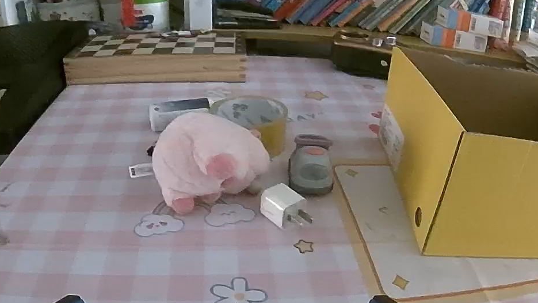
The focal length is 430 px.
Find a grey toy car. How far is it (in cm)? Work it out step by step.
Location: (311, 166)
Opposite edges: (311, 135), (311, 196)
Size in the image = 196 - 135 = 61 px
Real size ≈ 5.9 cm
Distance = focal length * real size / size in the image = 430 * 5.9 / 61 = 41.6 cm
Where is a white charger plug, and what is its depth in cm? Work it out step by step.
Location: (285, 206)
Opposite edges: (259, 210), (306, 200)
Size in the image = sqrt((306 - 259)^2 + (210 - 200)^2) = 48 px
Real size ≈ 4.2 cm
Distance = focal length * real size / size in the image = 430 * 4.2 / 48 = 37.6 cm
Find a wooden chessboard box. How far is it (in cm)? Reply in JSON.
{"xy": [157, 59], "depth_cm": 62.1}
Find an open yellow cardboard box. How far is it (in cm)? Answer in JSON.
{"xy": [511, 166], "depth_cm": 27.5}
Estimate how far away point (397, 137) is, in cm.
42.7
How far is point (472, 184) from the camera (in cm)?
29.0
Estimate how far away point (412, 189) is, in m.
0.370
